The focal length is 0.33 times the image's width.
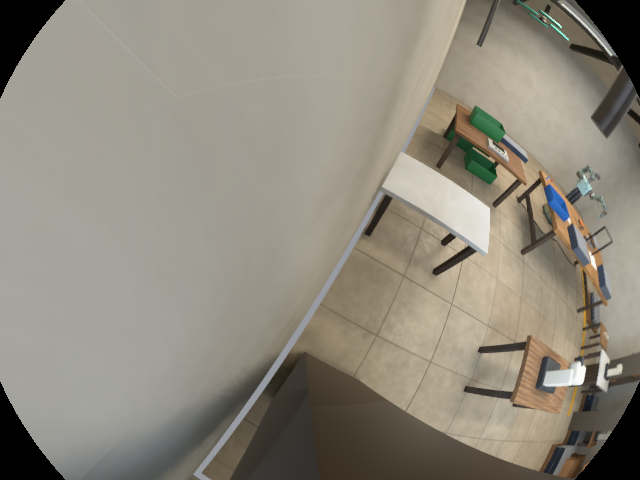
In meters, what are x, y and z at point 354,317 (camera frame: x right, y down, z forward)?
(0.284, 0.637, 1.639)

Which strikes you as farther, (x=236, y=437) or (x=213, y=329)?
(x=236, y=437)

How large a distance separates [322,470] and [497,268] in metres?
2.860

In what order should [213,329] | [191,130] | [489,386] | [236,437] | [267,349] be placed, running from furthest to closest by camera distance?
[489,386]
[236,437]
[267,349]
[213,329]
[191,130]

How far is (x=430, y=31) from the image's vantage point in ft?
1.026

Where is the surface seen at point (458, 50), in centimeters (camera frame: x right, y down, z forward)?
(365.3, -499.9, 304.9)

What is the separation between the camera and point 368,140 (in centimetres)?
35.6

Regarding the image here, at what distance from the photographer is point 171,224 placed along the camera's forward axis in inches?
3.05

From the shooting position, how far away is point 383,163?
2.983ft

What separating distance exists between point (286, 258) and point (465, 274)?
7.529 feet

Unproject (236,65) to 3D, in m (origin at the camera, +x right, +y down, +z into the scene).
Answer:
(-0.033, -0.070, 0.059)

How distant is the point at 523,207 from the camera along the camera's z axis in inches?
99.31

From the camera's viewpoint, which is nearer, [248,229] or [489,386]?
[248,229]

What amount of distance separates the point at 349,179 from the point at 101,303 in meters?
0.393

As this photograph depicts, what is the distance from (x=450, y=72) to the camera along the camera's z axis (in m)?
3.727

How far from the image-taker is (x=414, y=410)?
50.18 inches

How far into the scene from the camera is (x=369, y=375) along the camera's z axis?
142.7cm

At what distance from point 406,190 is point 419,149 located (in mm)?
1894

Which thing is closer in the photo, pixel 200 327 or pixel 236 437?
pixel 200 327

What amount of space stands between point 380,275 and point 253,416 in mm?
1640

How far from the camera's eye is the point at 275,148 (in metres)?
0.122

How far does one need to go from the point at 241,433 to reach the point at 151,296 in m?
1.930

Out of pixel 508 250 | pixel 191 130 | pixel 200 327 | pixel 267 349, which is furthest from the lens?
pixel 508 250
